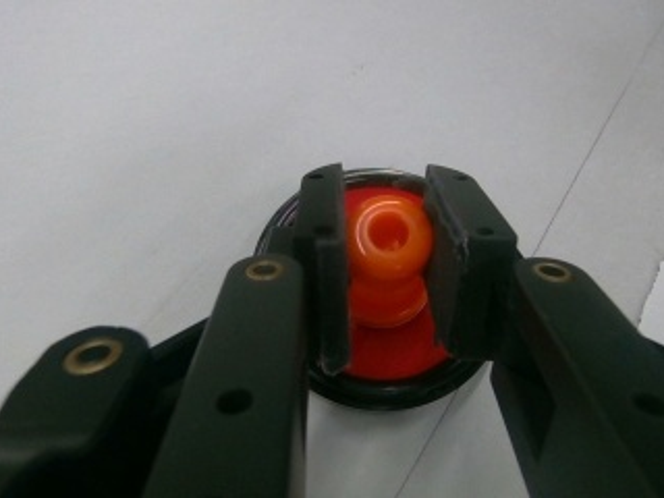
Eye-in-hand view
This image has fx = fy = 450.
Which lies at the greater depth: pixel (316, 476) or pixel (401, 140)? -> pixel (401, 140)
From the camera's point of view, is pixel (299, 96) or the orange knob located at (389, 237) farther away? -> pixel (299, 96)
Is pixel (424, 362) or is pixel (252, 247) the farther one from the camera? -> pixel (252, 247)
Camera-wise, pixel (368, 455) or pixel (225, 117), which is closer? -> pixel (368, 455)
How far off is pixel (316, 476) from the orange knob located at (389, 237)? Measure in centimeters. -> 6.0
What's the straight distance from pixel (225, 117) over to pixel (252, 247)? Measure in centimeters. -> 5.2
